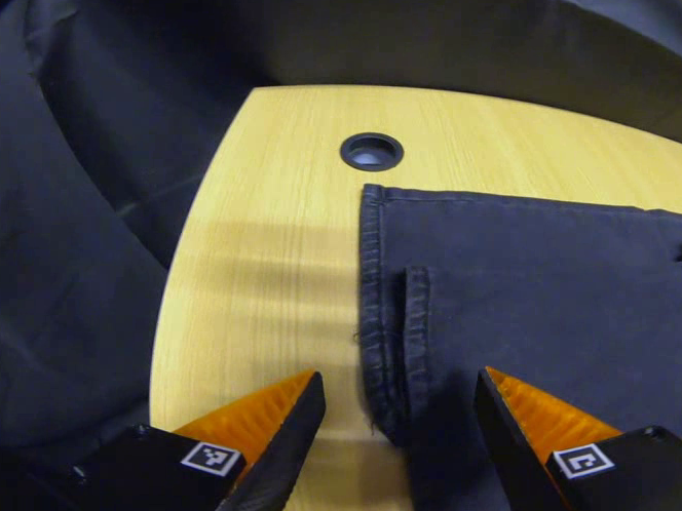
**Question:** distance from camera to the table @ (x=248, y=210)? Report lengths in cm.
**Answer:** The table @ (x=248, y=210) sits about 23.8cm away.

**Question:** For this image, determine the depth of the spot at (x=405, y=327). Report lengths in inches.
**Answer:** Looks like 6.8in.

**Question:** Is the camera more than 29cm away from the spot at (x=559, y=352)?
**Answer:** No

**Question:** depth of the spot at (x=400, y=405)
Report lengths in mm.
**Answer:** About 151mm from the camera.

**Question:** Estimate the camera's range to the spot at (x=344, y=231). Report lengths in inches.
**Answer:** About 8.9in from the camera.

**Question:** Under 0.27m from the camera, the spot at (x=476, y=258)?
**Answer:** Yes

